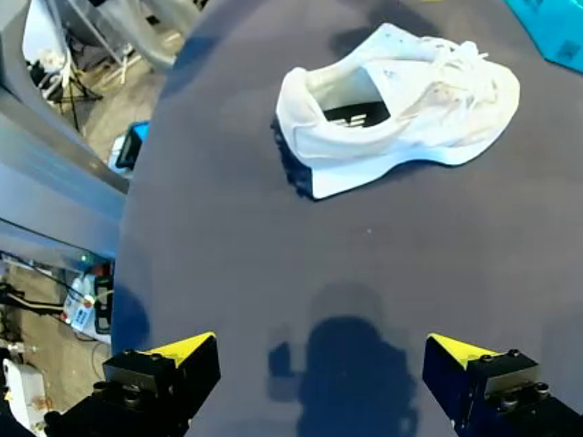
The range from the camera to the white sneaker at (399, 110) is 20 cm.
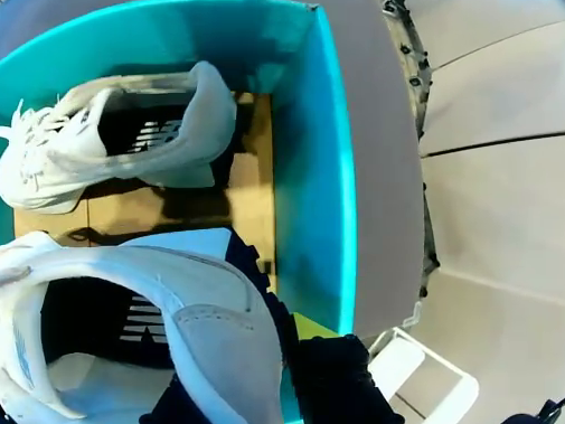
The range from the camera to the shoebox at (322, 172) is 14 cm.
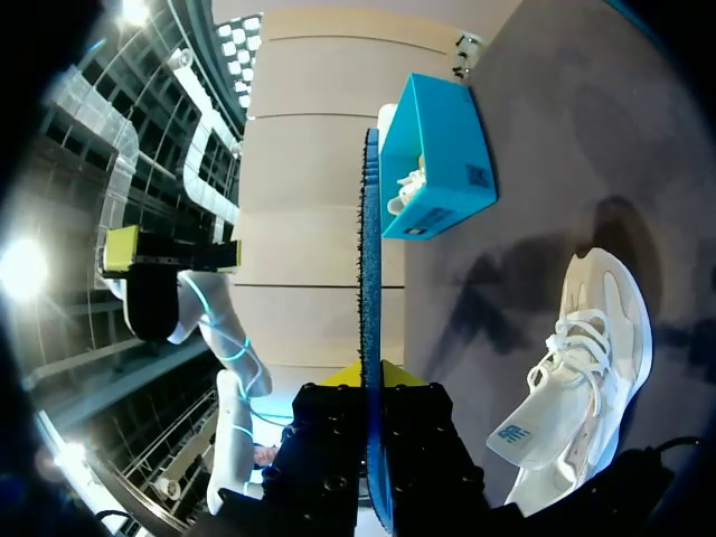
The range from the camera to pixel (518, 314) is 31 cm.
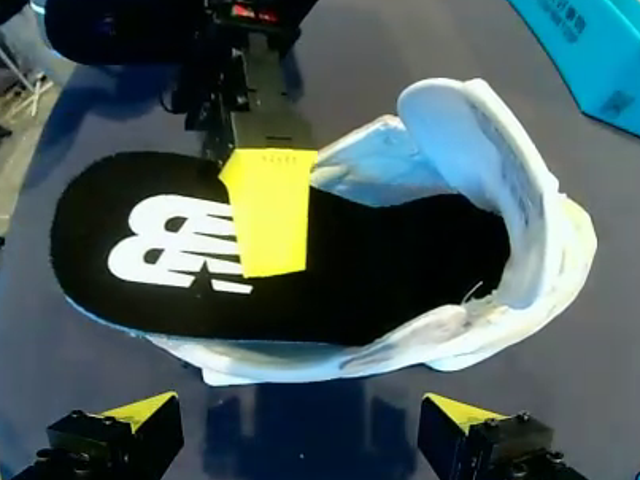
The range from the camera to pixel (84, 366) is 19 cm.
